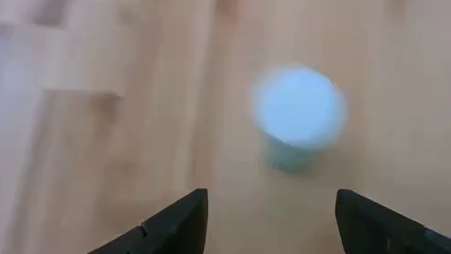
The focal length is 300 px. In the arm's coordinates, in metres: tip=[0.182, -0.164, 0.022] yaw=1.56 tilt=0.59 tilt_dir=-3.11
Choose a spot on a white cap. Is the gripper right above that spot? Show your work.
White cap: pixel (297, 116)
Spot straight below the gripper: (273, 209)
Offset right in the picture ~ 0.006 m
Offset up in the picture ~ 0.026 m
Picture right, in the arm's axes = (cos(yaw), sin(yaw)) = (cos(1.56), sin(1.56)) = (0.011, 1.000)
Picture up, in the arm's axes = (-sin(yaw), cos(yaw)) = (-1.000, 0.011)
Move = offset right * picture right + offset up * picture up = 0.006 * (0.011, 1.000) + 0.026 * (-1.000, 0.011) = (-0.026, 0.006) m
Target = tip + move = (0.182, -0.164) + (-0.026, 0.006) = (0.156, -0.158) m
Distance to move = sqrt((-0.026)**2 + 0.006**2) = 0.027 m
Lined up (within 0.02 m)? 0.027 >= 0.02, so no
